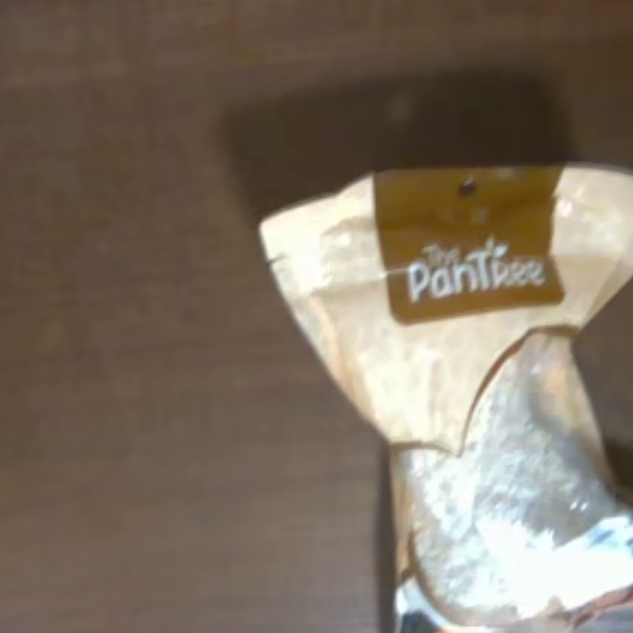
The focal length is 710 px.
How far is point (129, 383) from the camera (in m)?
0.314
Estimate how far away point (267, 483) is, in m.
0.316
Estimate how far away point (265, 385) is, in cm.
31.6
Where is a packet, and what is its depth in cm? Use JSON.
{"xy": [448, 269], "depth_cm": 26.2}
